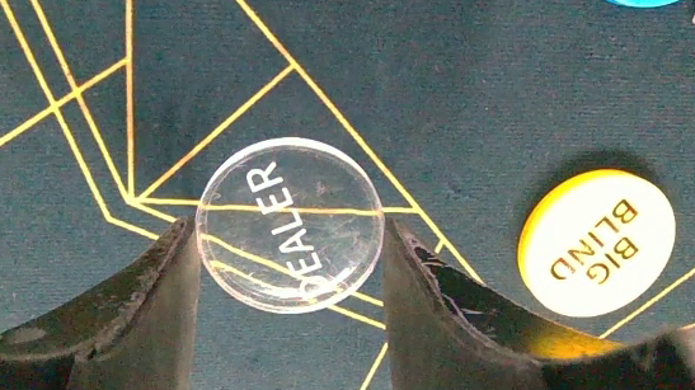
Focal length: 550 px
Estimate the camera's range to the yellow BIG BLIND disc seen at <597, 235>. 17.0 centimetres, roughly.
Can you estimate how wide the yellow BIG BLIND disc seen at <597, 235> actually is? Around 5.0 centimetres across.
